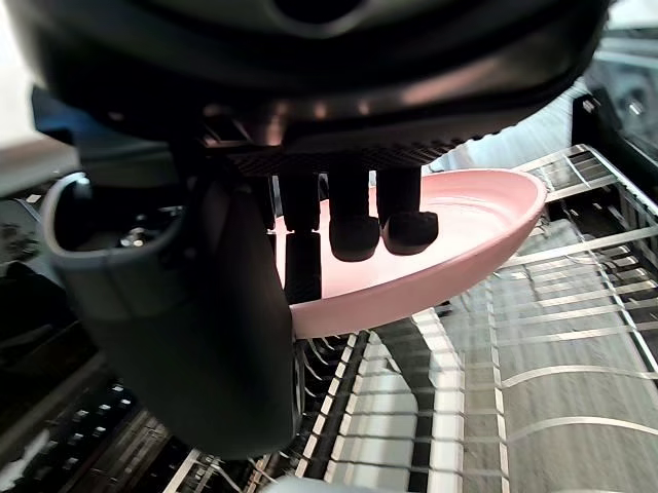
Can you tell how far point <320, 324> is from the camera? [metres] 0.093 metres
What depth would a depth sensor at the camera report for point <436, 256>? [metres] 0.170 metres
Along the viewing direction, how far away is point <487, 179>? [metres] 0.188 metres
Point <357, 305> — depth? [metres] 0.092 metres
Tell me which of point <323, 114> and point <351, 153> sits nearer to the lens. point <323, 114>
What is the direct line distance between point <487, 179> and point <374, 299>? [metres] 0.138 metres
